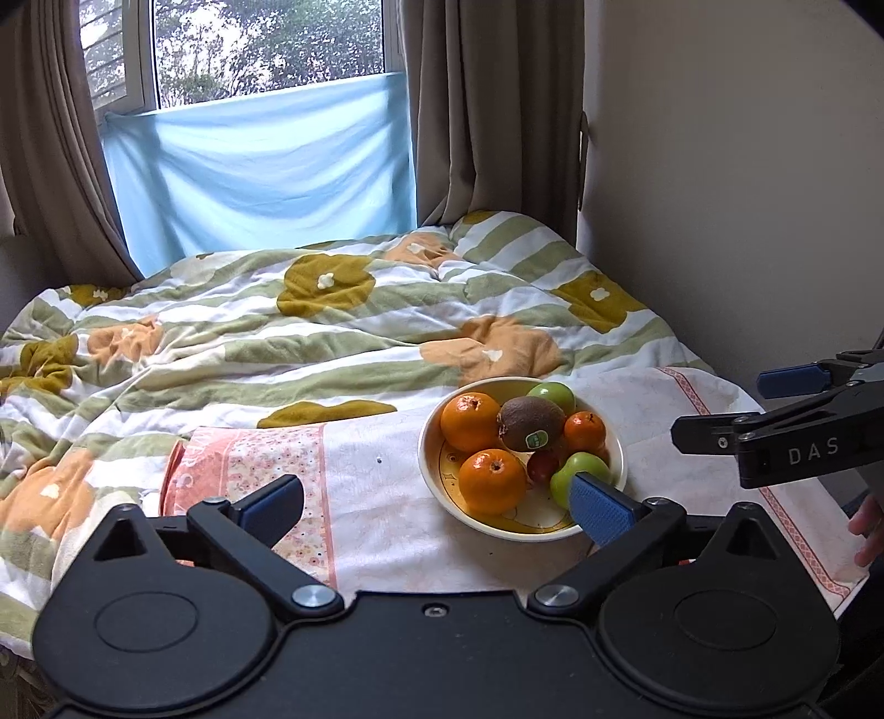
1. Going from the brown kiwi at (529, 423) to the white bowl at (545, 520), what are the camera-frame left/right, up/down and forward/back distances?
Right: 1.5 cm / down: 8.7 cm / back: 1.0 cm
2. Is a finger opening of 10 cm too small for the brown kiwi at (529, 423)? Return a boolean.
False
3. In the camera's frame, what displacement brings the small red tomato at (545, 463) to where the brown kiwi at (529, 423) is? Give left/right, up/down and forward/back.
Left: 1.7 cm / up: 3.7 cm / back: 0.7 cm
